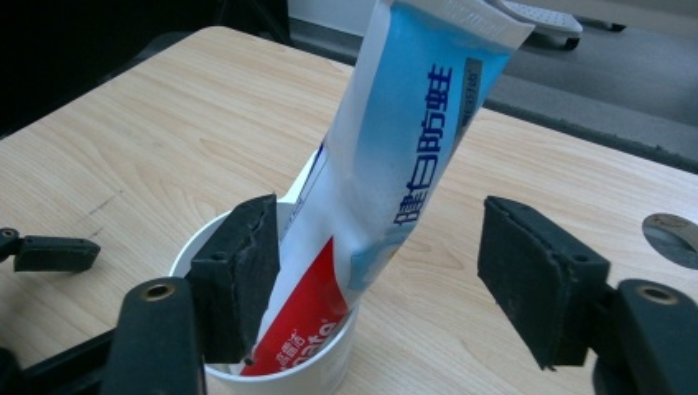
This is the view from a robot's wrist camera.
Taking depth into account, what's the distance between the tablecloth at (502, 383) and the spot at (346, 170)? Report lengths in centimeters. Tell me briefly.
I can't tell, because I don't see any tablecloth.
